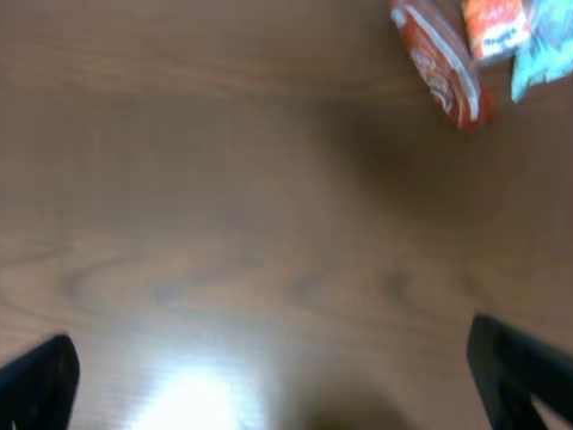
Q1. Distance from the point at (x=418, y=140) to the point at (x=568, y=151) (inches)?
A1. Close to 6.2 in.

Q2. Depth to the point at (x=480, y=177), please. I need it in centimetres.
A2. 41.6 cm from the camera.

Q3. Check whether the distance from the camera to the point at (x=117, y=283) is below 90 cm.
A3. Yes

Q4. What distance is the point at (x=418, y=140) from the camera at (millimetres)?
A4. Approximately 422 mm.

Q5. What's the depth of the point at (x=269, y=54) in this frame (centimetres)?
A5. The camera is 43.5 cm from the point at (x=269, y=54).

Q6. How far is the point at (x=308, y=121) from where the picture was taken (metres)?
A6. The depth is 0.422 m.

